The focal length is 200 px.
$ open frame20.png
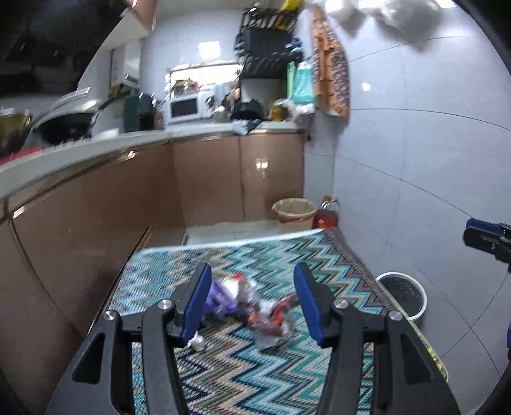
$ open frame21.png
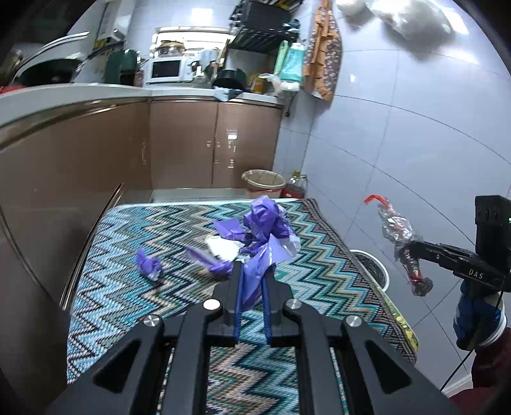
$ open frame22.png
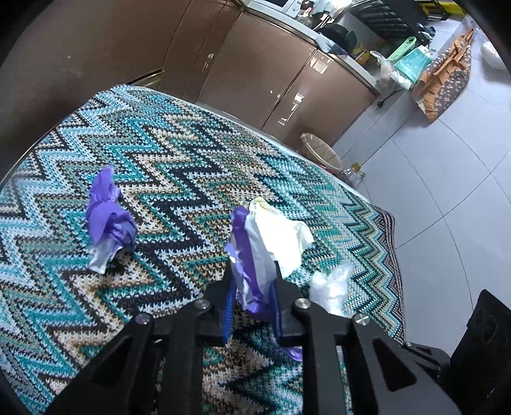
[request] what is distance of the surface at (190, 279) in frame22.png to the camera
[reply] About 13.4 cm
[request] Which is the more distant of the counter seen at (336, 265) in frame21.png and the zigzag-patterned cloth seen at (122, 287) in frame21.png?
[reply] The counter
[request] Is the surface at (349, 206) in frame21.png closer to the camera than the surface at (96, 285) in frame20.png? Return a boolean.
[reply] False
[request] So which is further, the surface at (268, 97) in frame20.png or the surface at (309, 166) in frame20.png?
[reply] The surface at (268, 97) in frame20.png
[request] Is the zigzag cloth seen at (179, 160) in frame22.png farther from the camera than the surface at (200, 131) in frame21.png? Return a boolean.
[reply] False
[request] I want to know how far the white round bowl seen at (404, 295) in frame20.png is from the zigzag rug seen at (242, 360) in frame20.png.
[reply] About 74.7 cm
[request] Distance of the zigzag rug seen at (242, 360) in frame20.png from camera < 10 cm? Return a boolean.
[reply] False
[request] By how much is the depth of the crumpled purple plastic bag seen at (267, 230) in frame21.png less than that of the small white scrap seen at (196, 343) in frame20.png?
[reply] 11.6 cm
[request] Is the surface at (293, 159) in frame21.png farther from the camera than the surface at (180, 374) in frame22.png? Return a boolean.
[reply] True
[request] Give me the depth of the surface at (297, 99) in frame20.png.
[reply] About 99.0 cm
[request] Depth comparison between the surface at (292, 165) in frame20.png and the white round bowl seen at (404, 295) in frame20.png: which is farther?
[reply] The surface at (292, 165) in frame20.png
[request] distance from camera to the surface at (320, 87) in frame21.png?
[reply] About 93.6 cm
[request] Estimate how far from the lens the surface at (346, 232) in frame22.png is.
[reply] About 26.8 cm
